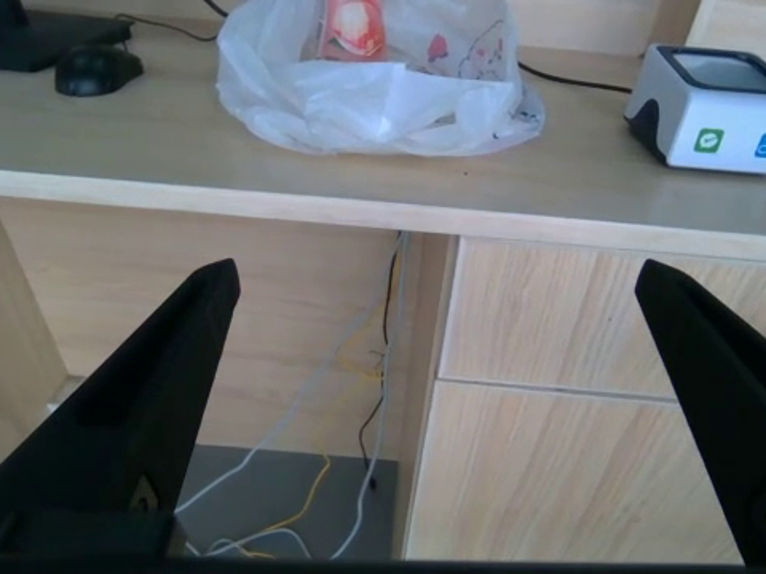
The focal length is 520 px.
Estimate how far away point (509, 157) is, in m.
0.379
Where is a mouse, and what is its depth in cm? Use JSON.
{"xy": [96, 69], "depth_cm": 43.0}
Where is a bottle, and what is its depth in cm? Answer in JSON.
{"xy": [351, 42], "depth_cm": 43.4}
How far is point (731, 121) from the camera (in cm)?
36.3
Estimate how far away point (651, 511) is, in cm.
49.6
